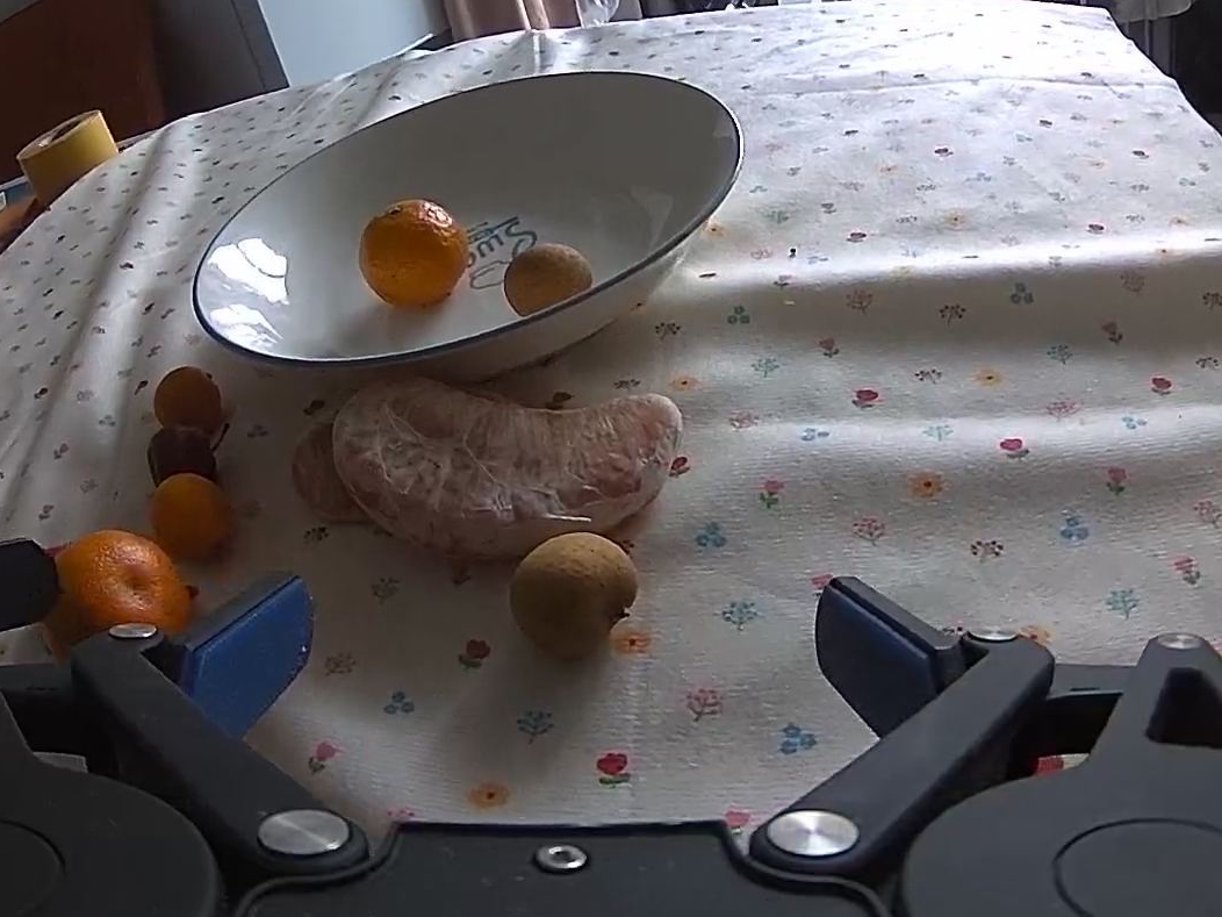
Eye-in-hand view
Prompt: In a top-bottom mirrored copy of this photo, which side shows the orange near (416, 240), right or left?
a: left b: right
Response: a

Prompt: After spinning the image half a turn, is the orange near (416, 240) on the left-hand side?
a: yes b: no
Response: b

Prompt: If a grayscale depth render shows close things white and distant things black, which would be whiter, the orange near (416, 240) or the brown fruit near (577, 586)?
a: the brown fruit b: the orange
Response: a

